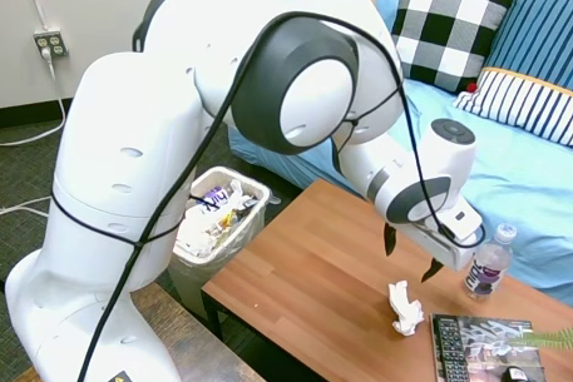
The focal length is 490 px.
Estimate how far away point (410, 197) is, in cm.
68.3
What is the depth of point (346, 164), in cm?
75.0
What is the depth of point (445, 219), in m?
0.78
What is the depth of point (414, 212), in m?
0.70
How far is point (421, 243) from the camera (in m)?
0.87
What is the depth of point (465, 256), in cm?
80.2
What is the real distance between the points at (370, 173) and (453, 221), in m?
0.17
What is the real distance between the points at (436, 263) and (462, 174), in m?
0.21
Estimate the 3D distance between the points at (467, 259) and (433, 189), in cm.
19.2
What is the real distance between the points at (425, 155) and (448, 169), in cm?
4.1
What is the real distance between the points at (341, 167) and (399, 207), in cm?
11.9
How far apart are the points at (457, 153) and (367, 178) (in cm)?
12.7
